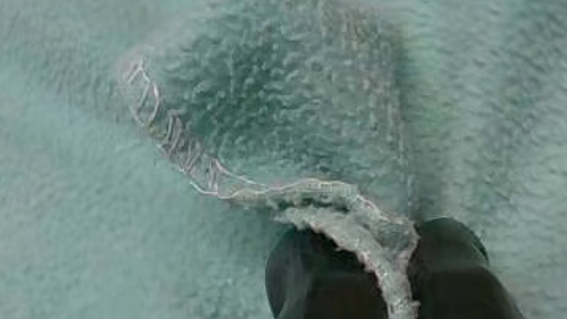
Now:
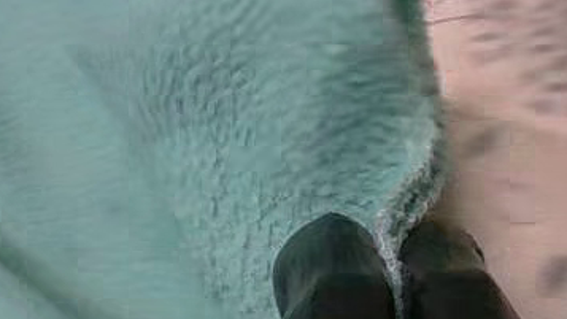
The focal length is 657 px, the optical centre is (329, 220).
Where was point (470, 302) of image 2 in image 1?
on the gripper
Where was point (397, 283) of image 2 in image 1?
on the gripper
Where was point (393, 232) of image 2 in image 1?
moved
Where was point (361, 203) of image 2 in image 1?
moved
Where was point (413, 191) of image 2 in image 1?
moved
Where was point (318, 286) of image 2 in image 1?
on the gripper
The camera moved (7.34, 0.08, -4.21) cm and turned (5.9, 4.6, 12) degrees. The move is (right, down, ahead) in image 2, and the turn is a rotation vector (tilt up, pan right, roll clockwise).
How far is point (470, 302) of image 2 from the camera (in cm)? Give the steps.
In image 1: it moves with the camera, so can't triangulate
Estimated depth ≈ 7.1 cm
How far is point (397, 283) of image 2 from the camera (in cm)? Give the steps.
In image 1: it moves with the camera, so can't triangulate
Estimated depth ≈ 8.1 cm
